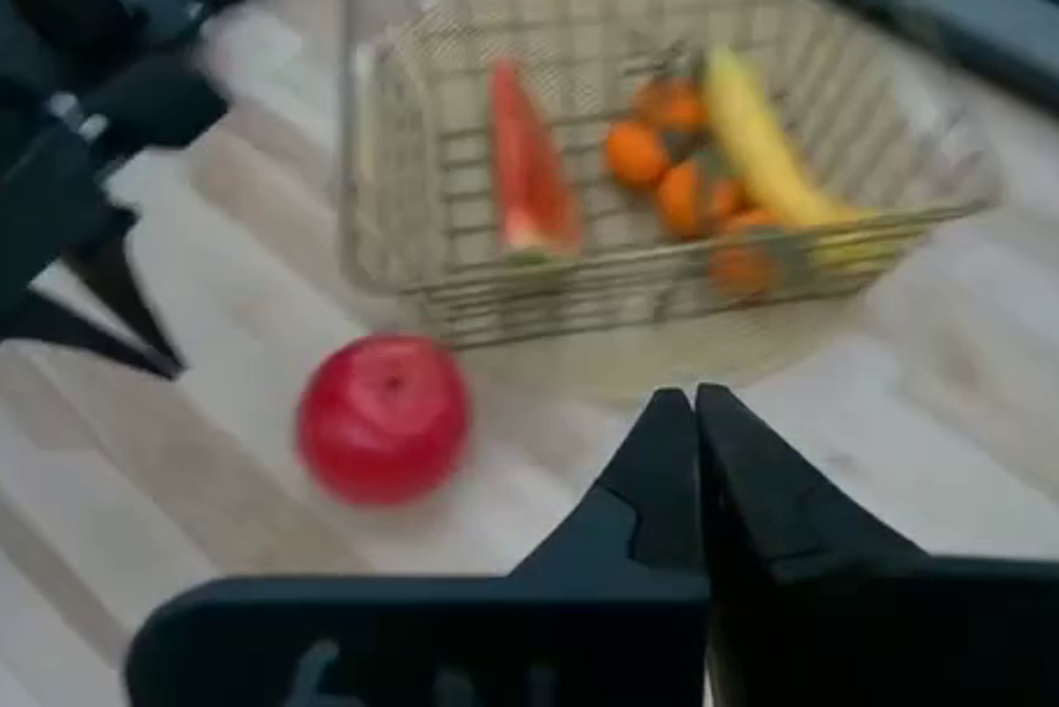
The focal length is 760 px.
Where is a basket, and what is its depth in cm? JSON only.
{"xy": [413, 149], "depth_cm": 48.0}
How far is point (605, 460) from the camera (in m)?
0.388
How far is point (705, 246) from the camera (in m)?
0.374
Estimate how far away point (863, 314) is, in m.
0.435
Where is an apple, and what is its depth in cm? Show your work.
Location: (383, 413)
Edges: (297, 419), (469, 419)
Size in the image = 469 - 297 = 172 px
True size ~ 7.5 cm
Distance from the camera = focal length * true size / size in the image = 760 * 7.5 / 172 = 33.1 cm
